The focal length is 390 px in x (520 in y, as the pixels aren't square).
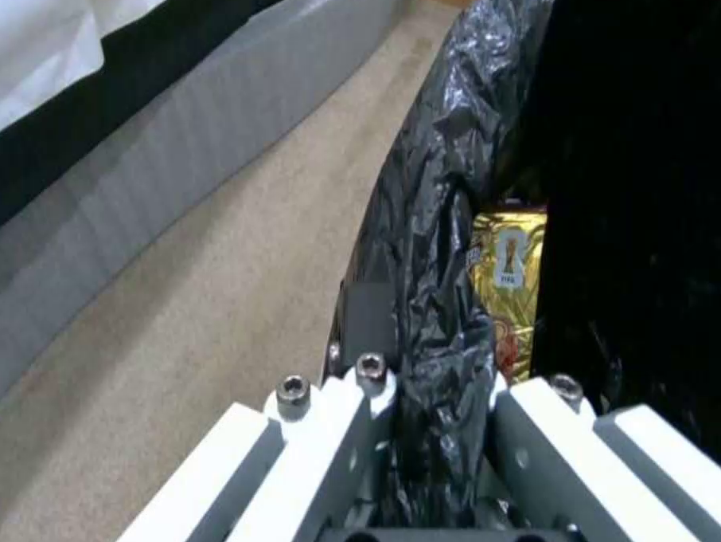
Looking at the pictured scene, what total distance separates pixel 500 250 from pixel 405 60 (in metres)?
0.856

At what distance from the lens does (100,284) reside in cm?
58.3

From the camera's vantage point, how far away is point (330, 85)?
87.7 cm

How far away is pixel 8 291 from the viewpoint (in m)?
0.468

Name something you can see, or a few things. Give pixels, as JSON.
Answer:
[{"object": "black liner", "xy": [436, 307]}]

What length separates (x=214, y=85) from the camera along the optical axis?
0.628 meters

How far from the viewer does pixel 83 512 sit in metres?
0.442

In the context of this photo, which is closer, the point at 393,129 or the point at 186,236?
the point at 186,236

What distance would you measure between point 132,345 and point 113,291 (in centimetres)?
9.0

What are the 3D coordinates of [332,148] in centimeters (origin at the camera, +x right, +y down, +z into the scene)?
(-5.7, -18.9, 80.3)

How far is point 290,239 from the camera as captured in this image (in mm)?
669

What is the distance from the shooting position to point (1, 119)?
34.4cm

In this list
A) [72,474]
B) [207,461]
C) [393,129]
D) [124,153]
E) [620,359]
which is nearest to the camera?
[207,461]

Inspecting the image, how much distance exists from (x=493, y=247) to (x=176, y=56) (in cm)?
50.6

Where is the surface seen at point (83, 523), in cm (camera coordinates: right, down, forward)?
(-31.3, 21.3, 43.5)

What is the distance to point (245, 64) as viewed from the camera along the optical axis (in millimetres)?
659

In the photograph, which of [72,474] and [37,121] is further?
[72,474]

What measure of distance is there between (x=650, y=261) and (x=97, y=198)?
0.612 m
